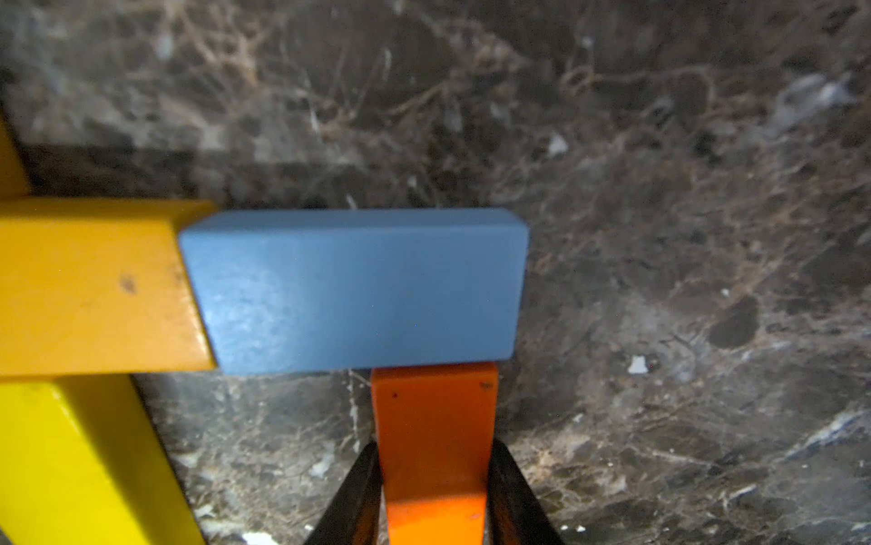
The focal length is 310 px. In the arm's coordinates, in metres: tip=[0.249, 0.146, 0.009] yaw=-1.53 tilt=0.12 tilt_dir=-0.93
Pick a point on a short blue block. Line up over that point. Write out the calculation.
Short blue block: pixel (353, 293)
Spot straight below the gripper: (433, 451)
Offset right in the picture ≈ -0.018 m
Offset up in the picture ≈ 0.059 m
Picture right, in the arm's axes = (cos(yaw), sin(yaw)) = (cos(-1.53), sin(-1.53)) = (0.041, -0.999)
Picture up, in the arm's axes = (-sin(yaw), cos(yaw)) = (0.999, 0.041)
Move = offset right × picture right + offset up × picture up = -0.018 × (0.041, -0.999) + 0.059 × (0.999, 0.041) = (0.058, 0.020) m
New position = tip + move = (0.249, 0.146) + (0.058, 0.020) = (0.307, 0.166) m
Distance to move = √(0.058² + 0.020²) = 0.061 m
Lined up already (within 0.02 m)? 0.061 ≥ 0.02, so no
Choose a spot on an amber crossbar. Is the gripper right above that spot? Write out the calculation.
Amber crossbar: pixel (95, 288)
Spot straight below the gripper: (433, 451)
Offset right in the picture ≈ -0.061 m
Offset up in the picture ≈ 0.062 m
Picture right, in the arm's axes = (cos(yaw), sin(yaw)) = (cos(-1.53), sin(-1.53)) = (0.041, -0.999)
Picture up, in the arm's axes = (-sin(yaw), cos(yaw)) = (0.999, 0.041)
Move = offset right × picture right + offset up × picture up = -0.061 × (0.041, -0.999) + 0.062 × (0.999, 0.041) = (0.059, 0.063) m
New position = tip + move = (0.249, 0.146) + (0.059, 0.063) = (0.308, 0.209) m
Distance to move = √(0.059² + 0.063²) = 0.086 m
Lined up (within 0.02 m)? 0.086 ≥ 0.02, so no
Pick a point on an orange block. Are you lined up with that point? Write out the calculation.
Orange block: pixel (436, 424)
Spot straight below the gripper: (433, 451)
Offset right in the picture ≈ 0.000 m
Offset up in the picture ≈ 0.021 m
Picture right, in the arm's axes = (cos(yaw), sin(yaw)) = (cos(-1.53), sin(-1.53)) = (0.041, -0.999)
Picture up, in the arm's axes = (-sin(yaw), cos(yaw)) = (0.999, 0.041)
Move = offset right × picture right + offset up × picture up = 0.000 × (0.041, -0.999) + 0.021 × (0.999, 0.041) = (0.021, 0.001) m
New position = tip + move = (0.249, 0.146) + (0.021, 0.001) = (0.270, 0.147) m
Distance to move = √(0.021² + 0.001²) = 0.021 m
Lined up (within 0.02 m)? 0.021 ≥ 0.02, so no
